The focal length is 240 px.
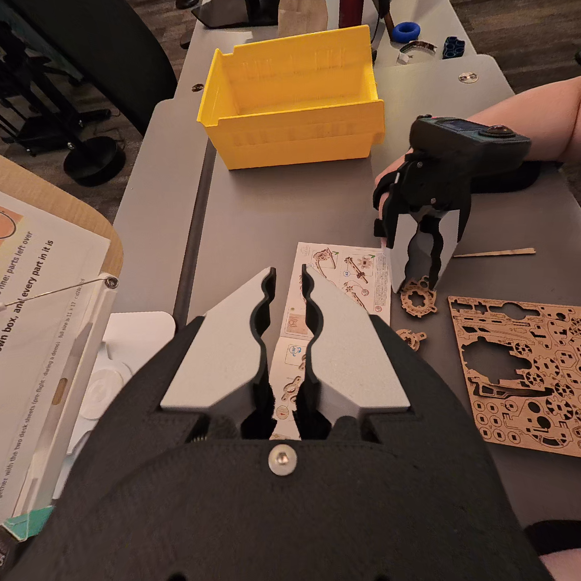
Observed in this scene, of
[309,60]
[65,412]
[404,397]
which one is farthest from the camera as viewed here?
[309,60]

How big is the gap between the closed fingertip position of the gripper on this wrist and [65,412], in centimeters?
20.2

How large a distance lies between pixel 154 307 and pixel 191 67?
0.74 m

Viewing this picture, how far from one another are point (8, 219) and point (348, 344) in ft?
0.89

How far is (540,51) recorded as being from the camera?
5.012 ft

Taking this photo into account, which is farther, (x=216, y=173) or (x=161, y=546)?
(x=216, y=173)

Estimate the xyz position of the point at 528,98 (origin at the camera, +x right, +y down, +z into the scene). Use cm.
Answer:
(31.7, -25.5, 32.4)

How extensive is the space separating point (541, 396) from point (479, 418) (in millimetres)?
75

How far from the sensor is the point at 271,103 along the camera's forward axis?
1.721ft

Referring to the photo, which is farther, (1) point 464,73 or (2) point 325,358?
(1) point 464,73

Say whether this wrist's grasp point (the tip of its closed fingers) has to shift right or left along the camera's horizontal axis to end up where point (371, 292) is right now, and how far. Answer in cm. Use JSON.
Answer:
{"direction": "right", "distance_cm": 11.3}

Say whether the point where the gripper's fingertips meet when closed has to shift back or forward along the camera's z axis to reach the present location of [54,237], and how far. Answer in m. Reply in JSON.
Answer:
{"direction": "forward", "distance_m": 0.058}

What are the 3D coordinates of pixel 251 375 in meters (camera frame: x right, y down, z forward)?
(-0.012, 0.025, 0.072)

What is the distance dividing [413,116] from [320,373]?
0.58m

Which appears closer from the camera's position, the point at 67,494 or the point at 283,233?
the point at 67,494

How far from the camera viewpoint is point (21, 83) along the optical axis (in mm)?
1256

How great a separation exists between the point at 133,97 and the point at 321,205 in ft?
2.22

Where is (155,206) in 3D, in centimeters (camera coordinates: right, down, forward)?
(-25.4, -15.8, 45.9)

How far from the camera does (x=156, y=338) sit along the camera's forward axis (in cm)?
35.0

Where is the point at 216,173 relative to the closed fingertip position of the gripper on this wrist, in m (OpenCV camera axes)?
(-0.144, -0.214, 0.322)

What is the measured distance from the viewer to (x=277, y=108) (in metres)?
0.53

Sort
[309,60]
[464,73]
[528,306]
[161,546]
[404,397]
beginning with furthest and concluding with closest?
[464,73]
[309,60]
[528,306]
[404,397]
[161,546]

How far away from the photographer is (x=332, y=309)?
9.8cm

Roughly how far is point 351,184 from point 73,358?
0.43 metres

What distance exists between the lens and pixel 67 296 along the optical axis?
0.21 meters

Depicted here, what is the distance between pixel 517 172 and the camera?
37.3 cm

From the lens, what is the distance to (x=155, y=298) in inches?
14.95
